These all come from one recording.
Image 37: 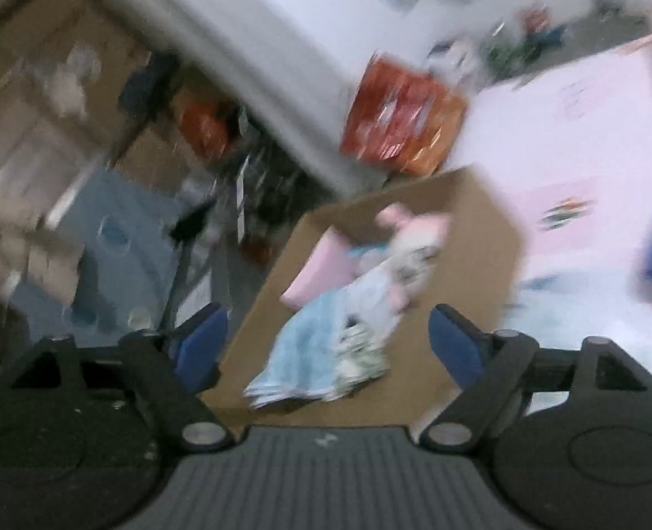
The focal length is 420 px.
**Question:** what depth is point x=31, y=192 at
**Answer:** Looks like 2.34 metres.

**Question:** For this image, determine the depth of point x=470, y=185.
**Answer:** The depth is 0.39 metres.

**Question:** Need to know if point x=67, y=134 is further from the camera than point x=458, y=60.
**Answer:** yes

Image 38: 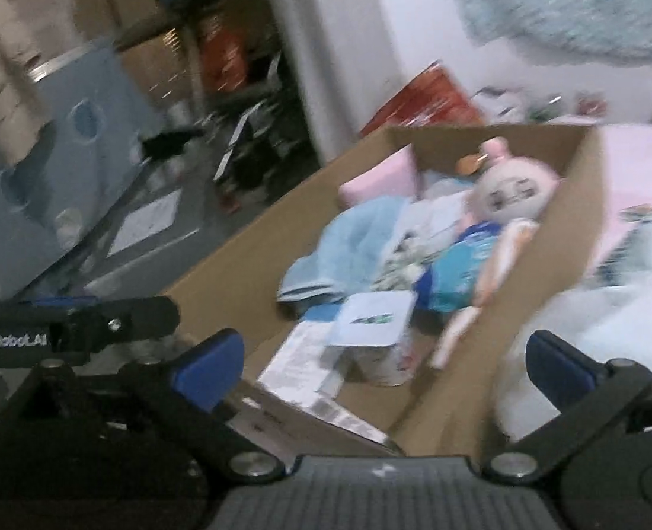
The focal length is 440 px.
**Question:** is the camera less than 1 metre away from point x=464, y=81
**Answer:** no

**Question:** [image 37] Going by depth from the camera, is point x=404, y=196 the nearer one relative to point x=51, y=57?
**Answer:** yes

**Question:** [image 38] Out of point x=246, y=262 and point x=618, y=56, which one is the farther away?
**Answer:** Farther: point x=618, y=56

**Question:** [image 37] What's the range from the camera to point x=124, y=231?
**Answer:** It's about 2.60 metres away.

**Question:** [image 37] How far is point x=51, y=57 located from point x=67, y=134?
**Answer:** Looks like 0.63 metres.

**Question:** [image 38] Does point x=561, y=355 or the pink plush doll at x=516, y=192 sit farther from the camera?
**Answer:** The pink plush doll at x=516, y=192 is farther.

